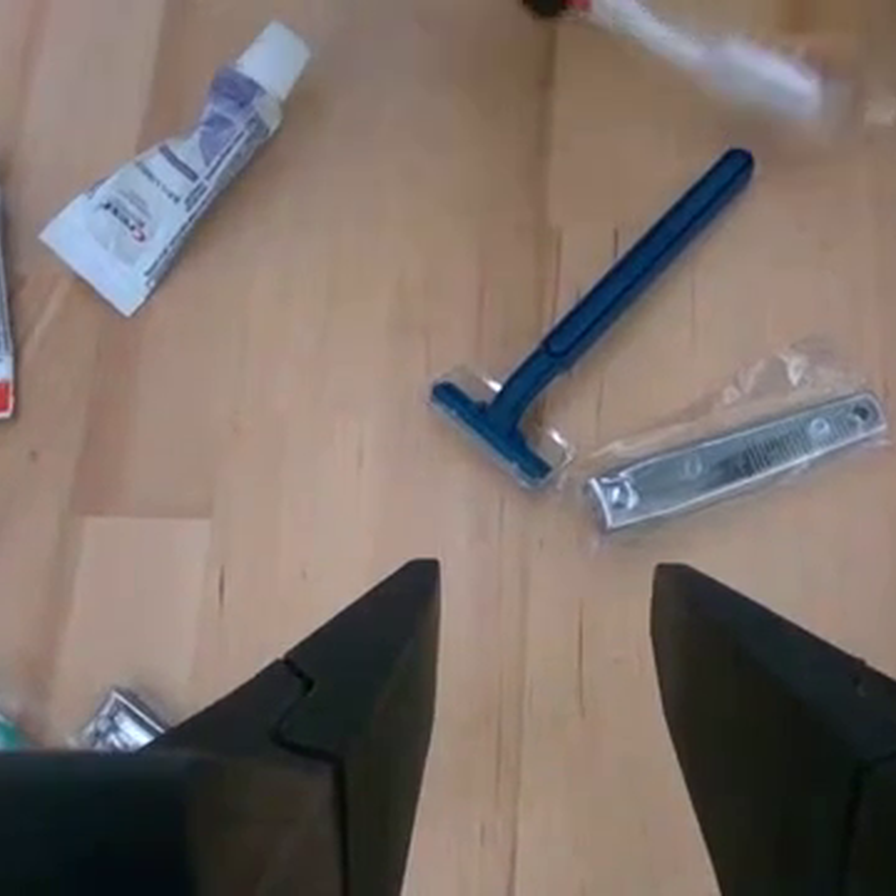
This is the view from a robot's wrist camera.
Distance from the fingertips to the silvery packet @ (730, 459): 11cm.
